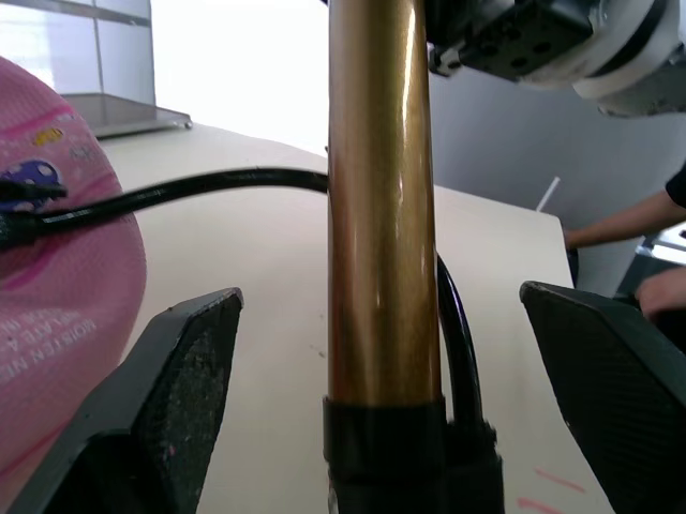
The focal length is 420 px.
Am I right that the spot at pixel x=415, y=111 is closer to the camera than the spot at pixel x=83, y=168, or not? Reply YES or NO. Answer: YES.
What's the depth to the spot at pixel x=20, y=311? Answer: 11.0 cm from the camera.
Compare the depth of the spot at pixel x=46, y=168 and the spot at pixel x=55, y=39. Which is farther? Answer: It would be the spot at pixel x=55, y=39.
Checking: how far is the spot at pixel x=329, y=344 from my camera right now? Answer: Around 9.0 cm.
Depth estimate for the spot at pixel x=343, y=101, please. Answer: It's 9.1 cm away.
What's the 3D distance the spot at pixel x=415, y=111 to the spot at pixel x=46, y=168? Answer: About 13.5 cm, straight-line.
